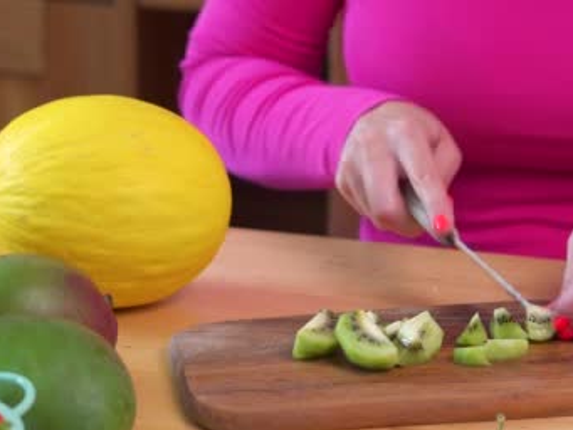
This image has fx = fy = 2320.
Q: Not the pixel distance, the real one: how far is the yellow honeydew melon @ 108,194 from the kitchen knife @ 456,242? A rough figure will do. Answer in a sentence.
A: distance from the yellow honeydew melon @ 108,194 to the kitchen knife @ 456,242 is roughly 0.3 m
